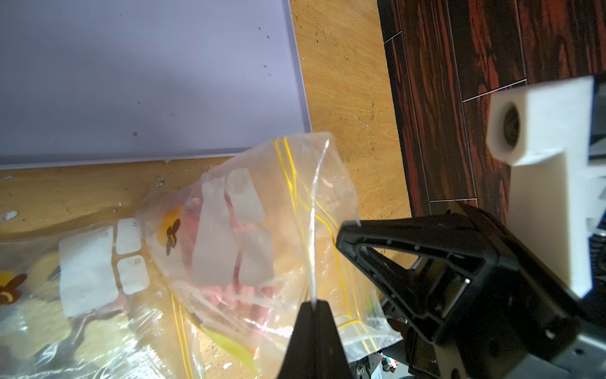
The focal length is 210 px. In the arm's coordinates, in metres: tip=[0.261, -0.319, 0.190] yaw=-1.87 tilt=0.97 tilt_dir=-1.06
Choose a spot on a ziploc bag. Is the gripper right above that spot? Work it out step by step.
Ziploc bag: pixel (93, 319)
Going straight down, the gripper lands at: (188, 267)
Gap right in the image: about -0.066 m
Gap up in the image: about -0.023 m
Image right, in the arm's axes = (cos(yaw), sin(yaw)) = (cos(-1.87), sin(-1.87)) = (-0.295, -0.956)
Image up, in the arm's axes = (-sin(yaw), cos(yaw)) = (0.956, -0.295)
Move = gap right * image right + gap up * image up = -0.066 * (-0.295, -0.956) + (-0.023) * (0.956, -0.295) = (-0.003, 0.070) m
Target = tip + move = (0.261, -0.319) + (-0.003, 0.070) = (0.258, -0.249) m
Distance to move = sqrt((-0.003)^2 + 0.070^2) = 0.070 m
Lined up (within 0.02 m)? 0.070 >= 0.02, so no
